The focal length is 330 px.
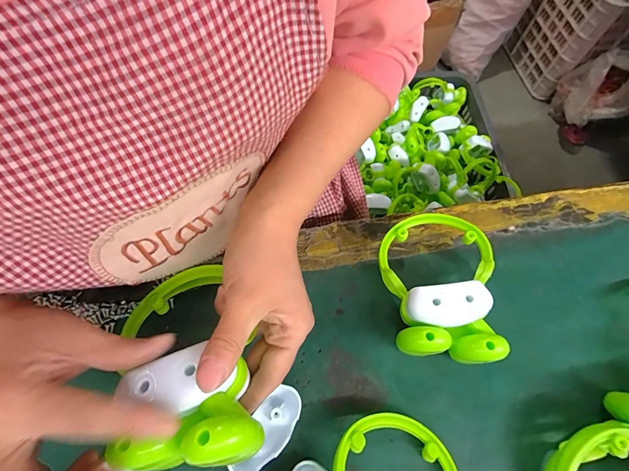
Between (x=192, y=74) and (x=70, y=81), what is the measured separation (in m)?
0.050

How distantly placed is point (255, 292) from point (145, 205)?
76 mm

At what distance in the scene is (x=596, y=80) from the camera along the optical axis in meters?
1.122

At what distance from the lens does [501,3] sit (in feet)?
3.798

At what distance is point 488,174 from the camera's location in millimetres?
719

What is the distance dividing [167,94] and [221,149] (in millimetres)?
36

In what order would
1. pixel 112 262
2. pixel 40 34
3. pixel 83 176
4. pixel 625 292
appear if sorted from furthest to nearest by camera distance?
pixel 625 292, pixel 112 262, pixel 83 176, pixel 40 34

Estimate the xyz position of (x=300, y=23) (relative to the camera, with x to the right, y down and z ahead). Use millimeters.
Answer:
(-7, -104, 165)

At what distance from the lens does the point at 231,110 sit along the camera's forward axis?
16.3cm

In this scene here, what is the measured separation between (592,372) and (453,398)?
134mm

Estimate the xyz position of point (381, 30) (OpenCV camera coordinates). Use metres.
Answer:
(0.045, -0.139, 0.226)

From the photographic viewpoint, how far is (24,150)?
14.4cm

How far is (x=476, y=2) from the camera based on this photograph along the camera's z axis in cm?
118.3

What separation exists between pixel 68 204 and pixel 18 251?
0.049m

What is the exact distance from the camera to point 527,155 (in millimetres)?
1416

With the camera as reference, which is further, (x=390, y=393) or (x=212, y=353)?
(x=390, y=393)

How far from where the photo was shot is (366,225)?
34.1cm

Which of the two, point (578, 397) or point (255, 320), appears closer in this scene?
point (255, 320)

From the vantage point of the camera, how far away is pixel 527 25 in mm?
1297

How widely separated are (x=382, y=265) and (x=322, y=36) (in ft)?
0.638

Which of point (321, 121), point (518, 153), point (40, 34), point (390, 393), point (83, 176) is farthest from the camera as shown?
point (518, 153)

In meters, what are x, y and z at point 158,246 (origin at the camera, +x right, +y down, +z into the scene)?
(-0.102, 0.008, 0.219)

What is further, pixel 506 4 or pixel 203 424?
pixel 506 4
